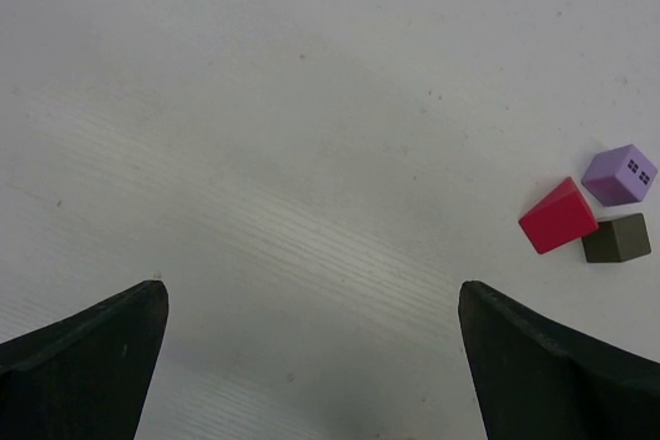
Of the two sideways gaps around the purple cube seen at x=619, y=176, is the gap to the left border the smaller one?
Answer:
No
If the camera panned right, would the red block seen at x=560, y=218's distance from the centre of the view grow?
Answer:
No
